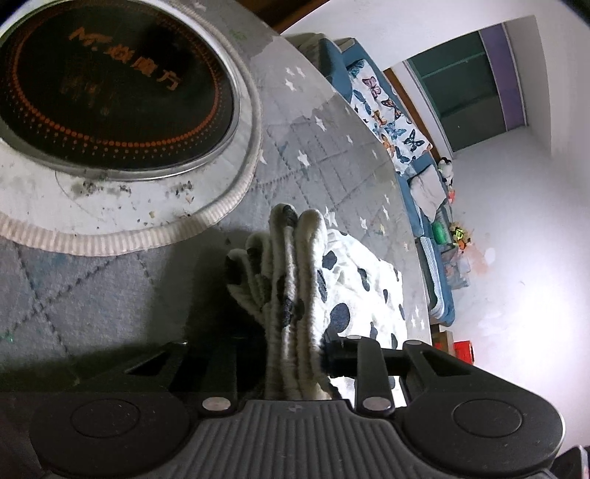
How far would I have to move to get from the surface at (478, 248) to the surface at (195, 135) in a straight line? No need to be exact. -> 3.33 metres
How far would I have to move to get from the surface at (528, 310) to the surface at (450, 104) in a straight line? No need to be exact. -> 2.59 metres
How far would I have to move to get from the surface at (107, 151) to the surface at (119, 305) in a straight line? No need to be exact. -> 0.09 metres
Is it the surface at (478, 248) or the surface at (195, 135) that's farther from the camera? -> the surface at (478, 248)
